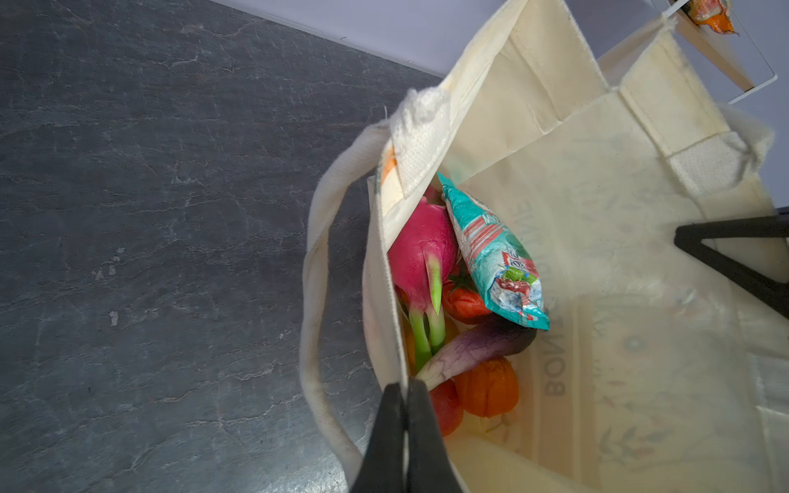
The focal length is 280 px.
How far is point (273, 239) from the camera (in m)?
0.38
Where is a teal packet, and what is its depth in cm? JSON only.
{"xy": [502, 269], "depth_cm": 23.4}
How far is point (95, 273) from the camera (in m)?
0.29
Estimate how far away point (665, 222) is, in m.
0.22
